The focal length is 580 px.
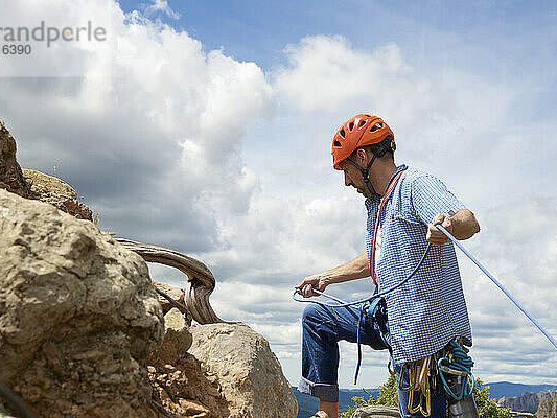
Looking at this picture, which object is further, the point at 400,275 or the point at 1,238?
the point at 400,275

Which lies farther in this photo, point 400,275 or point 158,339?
point 400,275

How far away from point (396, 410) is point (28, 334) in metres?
8.36

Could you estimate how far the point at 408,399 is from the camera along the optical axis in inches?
208

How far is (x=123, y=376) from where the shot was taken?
121 inches

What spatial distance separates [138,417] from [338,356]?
318 centimetres

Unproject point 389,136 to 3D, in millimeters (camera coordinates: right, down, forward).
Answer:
(1132, -742, 5975)

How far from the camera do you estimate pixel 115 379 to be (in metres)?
3.03

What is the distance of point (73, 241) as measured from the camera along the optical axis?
2934 mm

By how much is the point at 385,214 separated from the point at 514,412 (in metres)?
13.9

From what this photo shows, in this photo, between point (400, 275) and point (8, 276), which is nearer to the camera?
point (8, 276)

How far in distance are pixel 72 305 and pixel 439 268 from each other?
11.4ft

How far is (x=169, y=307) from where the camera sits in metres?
5.74

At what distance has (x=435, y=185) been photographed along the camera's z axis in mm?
5234

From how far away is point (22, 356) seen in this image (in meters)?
2.80

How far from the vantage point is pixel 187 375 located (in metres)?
4.43

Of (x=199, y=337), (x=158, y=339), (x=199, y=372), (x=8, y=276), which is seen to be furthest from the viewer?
(x=199, y=337)

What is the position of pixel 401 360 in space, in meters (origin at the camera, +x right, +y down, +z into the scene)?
(1.11, 1.36, 5.27)

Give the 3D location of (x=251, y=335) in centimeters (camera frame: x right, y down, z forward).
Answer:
(-26, 122, 561)

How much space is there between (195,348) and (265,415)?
0.98m

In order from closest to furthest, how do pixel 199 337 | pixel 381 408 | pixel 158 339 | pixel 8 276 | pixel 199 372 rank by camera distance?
pixel 8 276 < pixel 158 339 < pixel 199 372 < pixel 199 337 < pixel 381 408

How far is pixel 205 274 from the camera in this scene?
7211 mm

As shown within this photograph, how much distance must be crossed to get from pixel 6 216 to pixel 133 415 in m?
1.25
